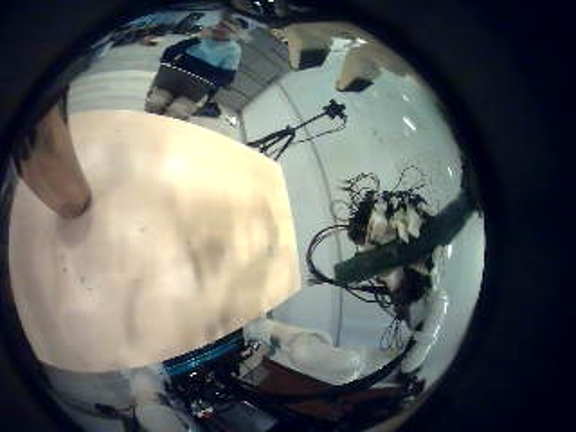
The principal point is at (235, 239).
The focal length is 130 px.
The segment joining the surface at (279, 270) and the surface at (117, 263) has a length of 617 millimeters.
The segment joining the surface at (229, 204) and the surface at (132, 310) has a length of 430 millimeters.
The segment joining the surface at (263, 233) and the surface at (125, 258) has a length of 498 millimeters.
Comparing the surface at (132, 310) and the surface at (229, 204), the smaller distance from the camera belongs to the surface at (132, 310).
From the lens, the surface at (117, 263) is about 233 millimeters away.
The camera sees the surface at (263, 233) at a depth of 575 millimeters.
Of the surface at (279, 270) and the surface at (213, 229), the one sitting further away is the surface at (279, 270).
